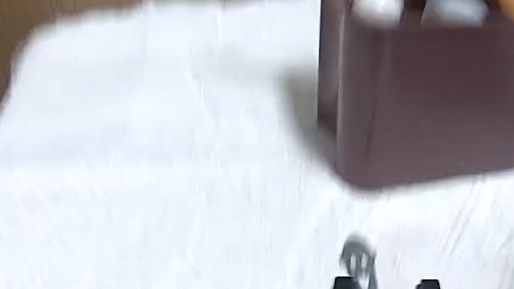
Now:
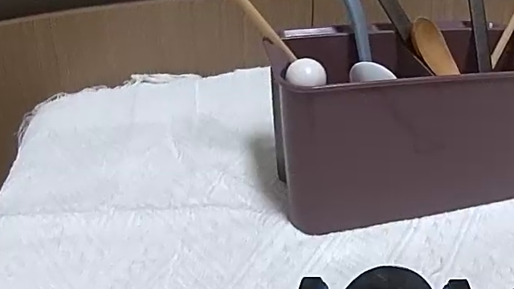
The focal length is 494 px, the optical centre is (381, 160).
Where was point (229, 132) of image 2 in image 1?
[258, 67]
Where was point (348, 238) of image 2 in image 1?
[404, 200]
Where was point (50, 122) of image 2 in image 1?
[48, 50]
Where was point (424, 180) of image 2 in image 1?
[492, 136]
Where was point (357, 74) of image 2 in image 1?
[435, 9]
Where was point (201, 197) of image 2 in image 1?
[228, 145]
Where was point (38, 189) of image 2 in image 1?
[34, 134]
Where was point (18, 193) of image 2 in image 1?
[10, 140]
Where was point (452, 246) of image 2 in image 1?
out of view
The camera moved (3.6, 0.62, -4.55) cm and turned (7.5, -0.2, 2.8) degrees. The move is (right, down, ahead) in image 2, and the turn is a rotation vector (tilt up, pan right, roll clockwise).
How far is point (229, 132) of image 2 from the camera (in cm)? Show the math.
Same point in image 1: (258, 67)
Lens distortion: too large to triangulate
Depth by eye: about 39.9 cm
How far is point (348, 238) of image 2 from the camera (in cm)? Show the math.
Same point in image 1: (404, 200)
Lens distortion: small
Without the rotation = (404, 200) rotated by (-7.5, 0.2, -2.8) degrees = (410, 265)
Disparity in x = 410 - 348 = 62 px
Pixels from centre = 410 - 381 = 29 px
Depth = (focal length * move right - pixels from centre * move ahead) / disparity = (494 * 3.6 - 29 * (-4.55)) / 62 = (1778.4 - (-131.95)) / 62 = 1910.35 / 62 = 30.8 cm
